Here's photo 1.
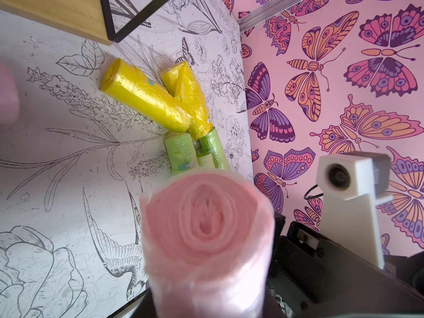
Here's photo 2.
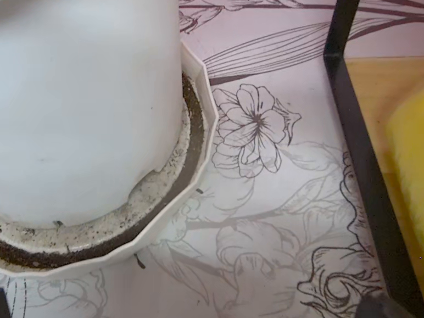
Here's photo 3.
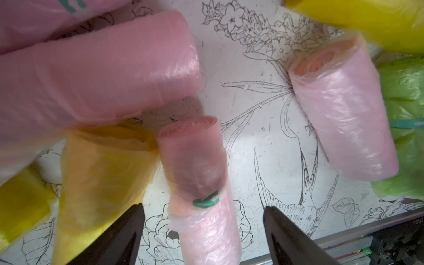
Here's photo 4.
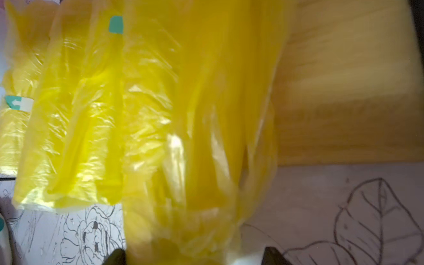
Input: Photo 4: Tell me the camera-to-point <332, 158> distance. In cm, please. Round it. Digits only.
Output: 10
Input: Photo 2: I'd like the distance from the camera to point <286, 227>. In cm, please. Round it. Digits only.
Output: 19
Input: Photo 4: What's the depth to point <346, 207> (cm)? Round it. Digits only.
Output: 10
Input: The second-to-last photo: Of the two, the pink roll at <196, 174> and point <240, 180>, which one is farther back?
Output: point <240, 180>
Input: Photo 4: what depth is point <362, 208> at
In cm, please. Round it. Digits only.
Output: 10
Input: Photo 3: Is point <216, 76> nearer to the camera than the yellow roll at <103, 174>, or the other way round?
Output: yellow roll at <103, 174>
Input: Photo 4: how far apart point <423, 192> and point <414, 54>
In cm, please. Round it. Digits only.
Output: 5
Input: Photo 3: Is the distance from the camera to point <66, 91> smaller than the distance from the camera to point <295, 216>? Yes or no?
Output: Yes
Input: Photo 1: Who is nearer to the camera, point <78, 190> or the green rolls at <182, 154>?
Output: point <78, 190>
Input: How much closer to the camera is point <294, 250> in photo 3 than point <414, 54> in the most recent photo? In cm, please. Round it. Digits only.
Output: 2
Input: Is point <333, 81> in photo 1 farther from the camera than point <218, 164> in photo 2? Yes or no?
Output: Yes
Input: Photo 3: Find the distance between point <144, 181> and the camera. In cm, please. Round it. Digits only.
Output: 11
